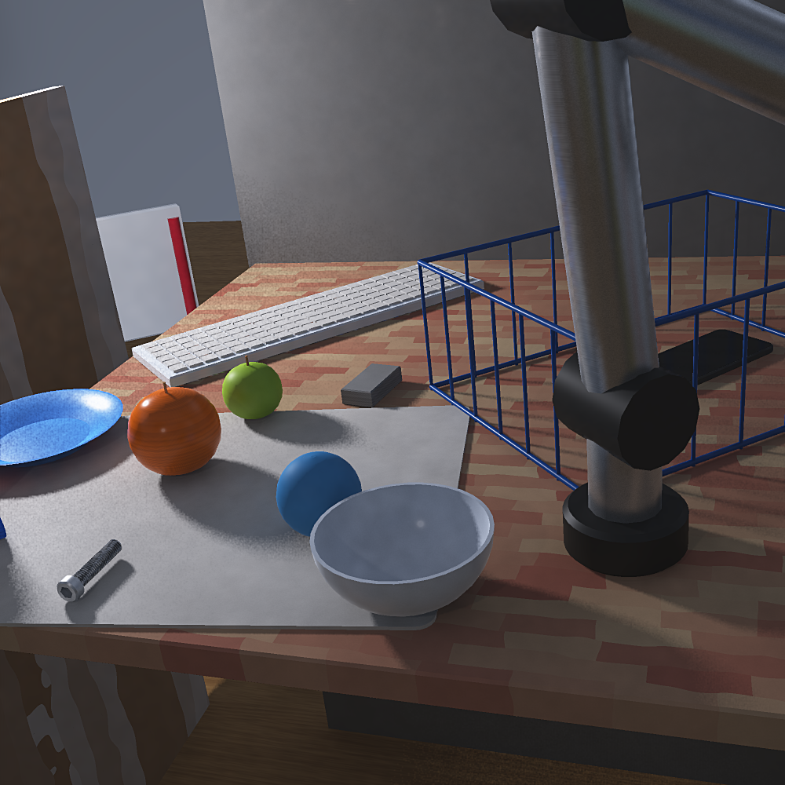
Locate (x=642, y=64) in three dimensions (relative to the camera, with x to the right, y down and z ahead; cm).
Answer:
(31.4, -41.2, 122.1)

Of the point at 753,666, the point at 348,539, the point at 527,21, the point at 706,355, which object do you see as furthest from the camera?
the point at 706,355

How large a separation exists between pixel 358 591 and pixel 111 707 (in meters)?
1.198

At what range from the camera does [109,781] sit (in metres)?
1.653

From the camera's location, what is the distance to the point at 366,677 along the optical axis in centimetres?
62.6

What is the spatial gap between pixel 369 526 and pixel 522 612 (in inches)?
5.23

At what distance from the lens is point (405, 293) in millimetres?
1243

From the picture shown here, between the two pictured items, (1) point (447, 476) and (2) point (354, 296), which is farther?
(2) point (354, 296)

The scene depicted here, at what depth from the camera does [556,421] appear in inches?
30.90

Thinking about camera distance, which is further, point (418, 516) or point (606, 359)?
point (418, 516)

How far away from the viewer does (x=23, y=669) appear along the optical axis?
56.40 inches

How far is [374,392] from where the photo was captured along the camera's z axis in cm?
97.5

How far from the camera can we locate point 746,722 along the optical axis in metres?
0.555

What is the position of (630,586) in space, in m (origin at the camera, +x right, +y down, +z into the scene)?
(0.164, 0.133, 0.669)

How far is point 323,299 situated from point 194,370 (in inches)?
9.21

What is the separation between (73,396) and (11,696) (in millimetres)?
613

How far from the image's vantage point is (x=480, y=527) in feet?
2.255

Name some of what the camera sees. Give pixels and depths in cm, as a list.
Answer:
- plate (53, 425): 100.4 cm
- block (371, 385): 98.2 cm
